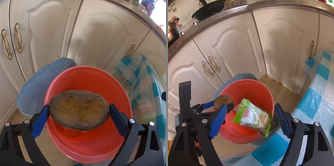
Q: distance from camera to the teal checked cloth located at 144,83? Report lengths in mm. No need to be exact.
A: about 220 mm
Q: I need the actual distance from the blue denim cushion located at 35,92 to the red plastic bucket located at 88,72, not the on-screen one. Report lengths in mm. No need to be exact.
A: about 148 mm
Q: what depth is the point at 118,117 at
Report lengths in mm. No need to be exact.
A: about 80 mm
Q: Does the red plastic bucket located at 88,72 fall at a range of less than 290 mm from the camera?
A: yes
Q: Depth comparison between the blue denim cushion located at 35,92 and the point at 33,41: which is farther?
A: the point at 33,41
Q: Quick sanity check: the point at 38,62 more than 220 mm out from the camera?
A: yes
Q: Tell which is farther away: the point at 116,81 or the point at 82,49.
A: the point at 82,49
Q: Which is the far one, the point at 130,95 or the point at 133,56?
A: the point at 133,56
